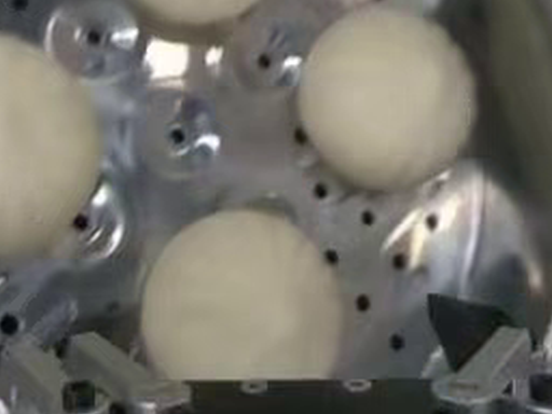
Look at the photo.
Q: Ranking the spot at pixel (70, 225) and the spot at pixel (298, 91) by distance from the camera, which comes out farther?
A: Of the two, the spot at pixel (70, 225) and the spot at pixel (298, 91), the farther is the spot at pixel (298, 91).
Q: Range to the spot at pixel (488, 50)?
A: The distance from the camera to the spot at pixel (488, 50) comes out to 30 cm.
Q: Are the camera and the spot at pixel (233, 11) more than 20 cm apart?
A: Yes
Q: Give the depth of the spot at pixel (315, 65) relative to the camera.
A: The camera depth at the spot at pixel (315, 65) is 29 cm.
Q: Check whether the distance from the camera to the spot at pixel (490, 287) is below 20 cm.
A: No
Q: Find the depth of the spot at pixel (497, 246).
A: Measured from the camera, the spot at pixel (497, 246) is 29 cm away.
